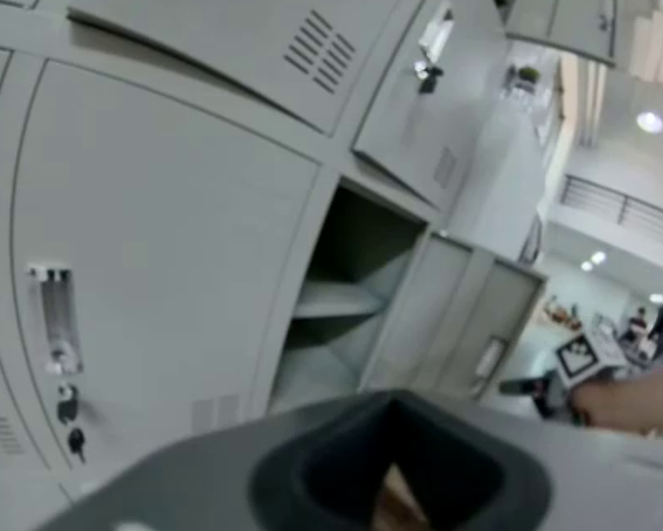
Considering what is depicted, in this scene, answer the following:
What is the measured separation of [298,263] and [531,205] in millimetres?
838

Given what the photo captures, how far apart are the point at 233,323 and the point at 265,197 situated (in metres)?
0.15

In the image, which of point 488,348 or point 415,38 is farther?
point 488,348

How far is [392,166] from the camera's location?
1.060 ft

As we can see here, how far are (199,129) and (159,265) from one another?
0.12 m

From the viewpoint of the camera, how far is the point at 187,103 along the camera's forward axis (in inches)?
6.98

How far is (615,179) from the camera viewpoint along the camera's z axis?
3.27 metres

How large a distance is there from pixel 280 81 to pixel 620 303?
807.1 centimetres

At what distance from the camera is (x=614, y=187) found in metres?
3.32

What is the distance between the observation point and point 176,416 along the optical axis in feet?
0.92

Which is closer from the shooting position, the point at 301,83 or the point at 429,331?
the point at 301,83

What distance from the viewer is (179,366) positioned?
0.26 m

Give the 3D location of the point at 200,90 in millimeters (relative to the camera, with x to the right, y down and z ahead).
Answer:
(-113, -141, 177)

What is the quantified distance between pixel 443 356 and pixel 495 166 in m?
0.43

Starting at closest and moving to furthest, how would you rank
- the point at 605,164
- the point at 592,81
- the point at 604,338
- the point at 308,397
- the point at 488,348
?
the point at 604,338, the point at 488,348, the point at 308,397, the point at 592,81, the point at 605,164

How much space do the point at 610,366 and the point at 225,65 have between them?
52.6cm

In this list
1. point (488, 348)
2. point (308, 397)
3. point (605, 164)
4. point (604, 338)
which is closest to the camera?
point (604, 338)

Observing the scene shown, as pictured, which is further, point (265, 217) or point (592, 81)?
point (592, 81)

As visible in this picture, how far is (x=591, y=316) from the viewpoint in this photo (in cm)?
421.8

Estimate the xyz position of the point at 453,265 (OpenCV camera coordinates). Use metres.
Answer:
(0.235, 0.000, 0.442)

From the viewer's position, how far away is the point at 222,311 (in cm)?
27.5

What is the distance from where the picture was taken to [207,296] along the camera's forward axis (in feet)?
0.85

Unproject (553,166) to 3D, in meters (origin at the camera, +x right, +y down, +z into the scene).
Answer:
(4.783, -2.310, 3.942)
